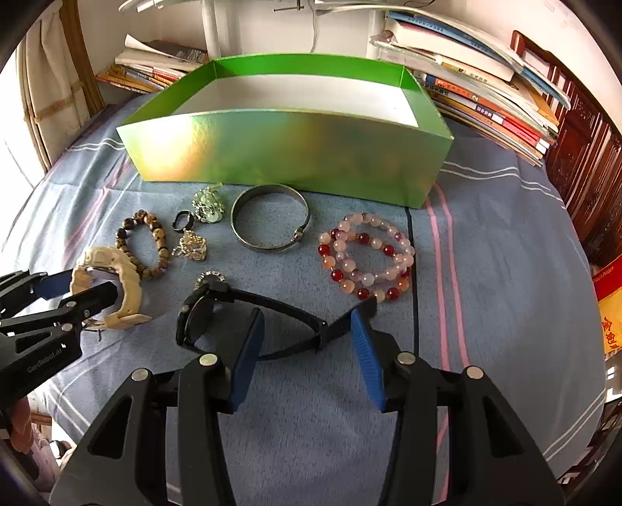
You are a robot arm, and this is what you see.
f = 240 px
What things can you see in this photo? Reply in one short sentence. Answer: I can see a shiny green box, several bracelets, a white watch, a black strap, small ornaments, stacks of books and papers, and black grippers on a striped cloth.
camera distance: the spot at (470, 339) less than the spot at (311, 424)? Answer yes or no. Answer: no
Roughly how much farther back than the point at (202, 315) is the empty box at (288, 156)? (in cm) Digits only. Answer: 4.1
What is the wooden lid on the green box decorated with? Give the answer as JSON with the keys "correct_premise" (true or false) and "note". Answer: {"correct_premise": false, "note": "The green box has no wooden lid on it; it is open at the top."}
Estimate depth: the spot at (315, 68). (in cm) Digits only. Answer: 25.0
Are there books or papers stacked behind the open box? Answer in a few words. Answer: Yes, there are.
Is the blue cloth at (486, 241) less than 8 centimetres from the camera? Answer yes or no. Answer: no
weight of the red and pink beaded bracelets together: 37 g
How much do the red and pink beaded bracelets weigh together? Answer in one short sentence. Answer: Together they weigh 37 g.
